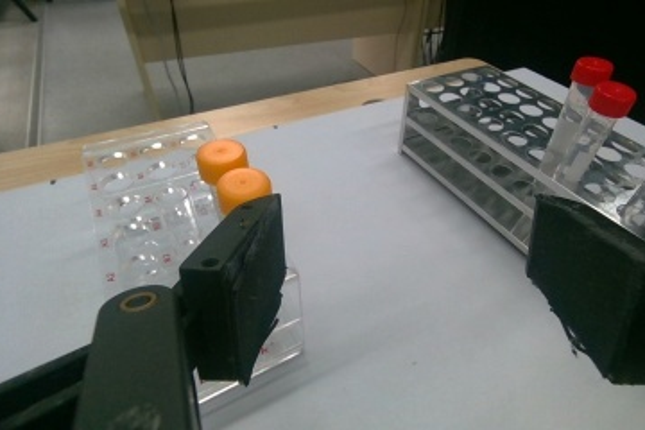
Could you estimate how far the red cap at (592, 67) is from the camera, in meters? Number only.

0.232

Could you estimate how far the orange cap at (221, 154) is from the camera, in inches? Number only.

6.4

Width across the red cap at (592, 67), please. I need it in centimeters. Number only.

2.0

